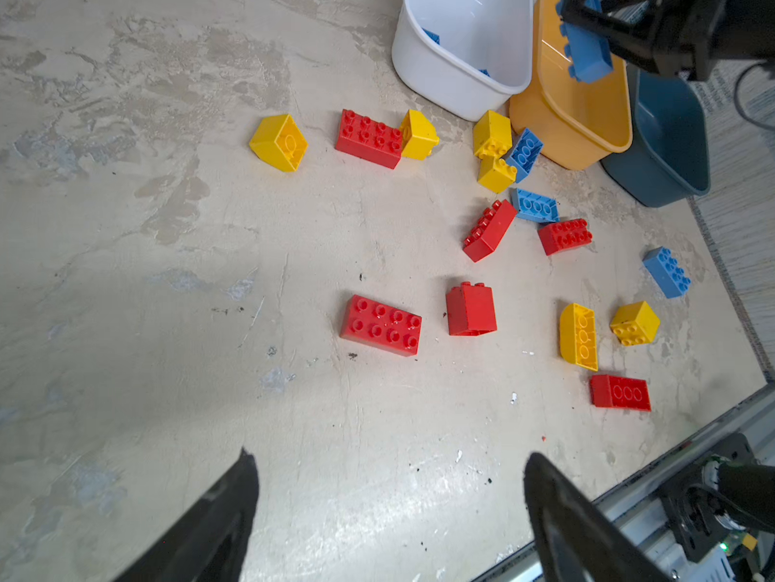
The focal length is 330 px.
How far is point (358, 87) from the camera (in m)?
0.354
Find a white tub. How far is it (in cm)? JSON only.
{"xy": [485, 29], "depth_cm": 47.3}
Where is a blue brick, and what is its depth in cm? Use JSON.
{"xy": [669, 275], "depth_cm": 45.8}
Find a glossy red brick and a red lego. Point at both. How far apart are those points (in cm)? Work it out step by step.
Glossy red brick: pixel (472, 316), depth ≈ 29.0 cm
Red lego: pixel (368, 138), depth ≈ 31.1 cm
Offset in the image plane ≈ 18.2 cm
Depth offset = 31.1 - 29.0 = 2.1 cm
Straight-line distance = sqrt(offset in the image plane^2 + depth offset^2) = sqrt(18.2^2 + 2.1^2) = 18.3 cm
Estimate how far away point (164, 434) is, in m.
0.209
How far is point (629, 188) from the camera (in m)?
0.498
